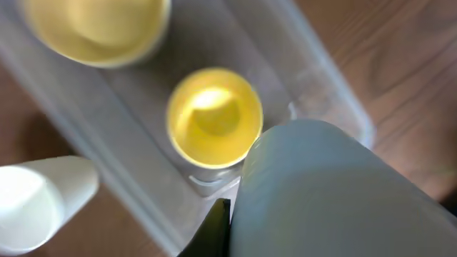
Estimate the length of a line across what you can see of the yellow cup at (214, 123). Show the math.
Real size ≈ 8.2 cm
Edge pixels: (214, 68), (214, 168)
Apparent size = 168 - 68 = 100 px
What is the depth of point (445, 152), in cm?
27.9
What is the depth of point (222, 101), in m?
0.252
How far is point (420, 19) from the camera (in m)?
0.261
